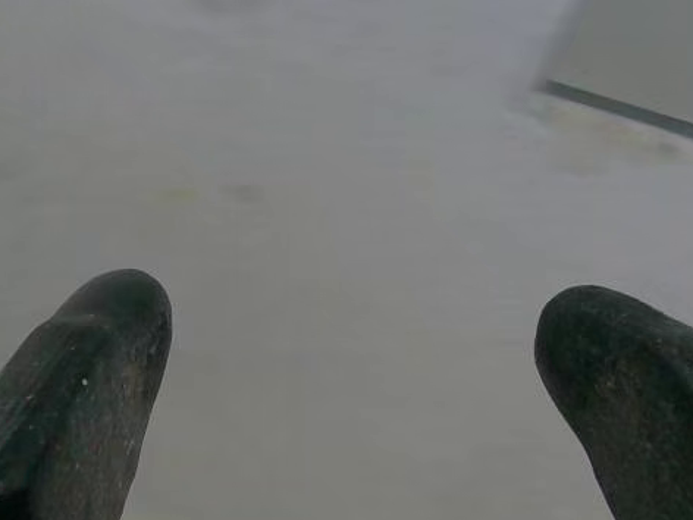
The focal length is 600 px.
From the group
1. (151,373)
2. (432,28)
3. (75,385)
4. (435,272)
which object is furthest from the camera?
(435,272)

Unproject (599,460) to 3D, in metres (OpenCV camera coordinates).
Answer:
(0.036, 0.029, 0.088)

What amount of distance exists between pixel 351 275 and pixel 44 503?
436mm

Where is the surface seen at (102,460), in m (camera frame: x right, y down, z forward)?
(-0.030, 0.025, 0.072)

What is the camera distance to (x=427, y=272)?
469 millimetres

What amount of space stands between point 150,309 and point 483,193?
36.9cm

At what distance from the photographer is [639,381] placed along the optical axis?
3.11 inches

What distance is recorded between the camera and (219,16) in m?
0.444

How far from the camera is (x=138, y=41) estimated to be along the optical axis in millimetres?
471

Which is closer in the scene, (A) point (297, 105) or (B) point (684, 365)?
(B) point (684, 365)

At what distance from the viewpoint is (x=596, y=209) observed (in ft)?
1.360

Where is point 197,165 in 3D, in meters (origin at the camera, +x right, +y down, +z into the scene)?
(-0.126, -0.080, 0.498)

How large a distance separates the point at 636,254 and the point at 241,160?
0.990 ft

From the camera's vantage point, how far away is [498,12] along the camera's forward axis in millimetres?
387

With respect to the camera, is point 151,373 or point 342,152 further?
point 342,152

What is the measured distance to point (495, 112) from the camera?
0.411 m

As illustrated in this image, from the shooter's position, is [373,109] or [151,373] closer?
[151,373]

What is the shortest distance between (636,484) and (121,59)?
0.501 metres

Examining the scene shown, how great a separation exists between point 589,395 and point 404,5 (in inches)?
14.38

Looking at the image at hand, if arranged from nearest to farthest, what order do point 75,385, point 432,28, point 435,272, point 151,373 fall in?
point 75,385, point 151,373, point 432,28, point 435,272

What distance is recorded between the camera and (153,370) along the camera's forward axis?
93mm

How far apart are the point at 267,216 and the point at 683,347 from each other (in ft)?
1.424

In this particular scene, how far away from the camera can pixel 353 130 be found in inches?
17.52
